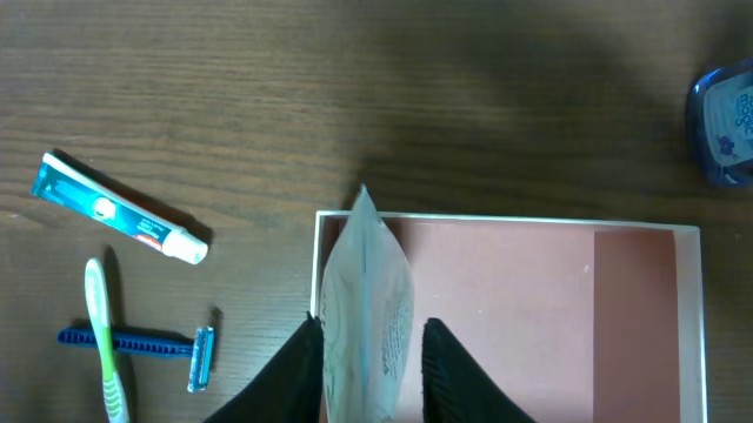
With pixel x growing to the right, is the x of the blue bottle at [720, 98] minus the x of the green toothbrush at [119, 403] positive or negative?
Positive
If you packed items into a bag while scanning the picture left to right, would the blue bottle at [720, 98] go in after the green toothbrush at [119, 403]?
Yes
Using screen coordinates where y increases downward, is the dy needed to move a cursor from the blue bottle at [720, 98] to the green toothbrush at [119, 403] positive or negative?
Positive
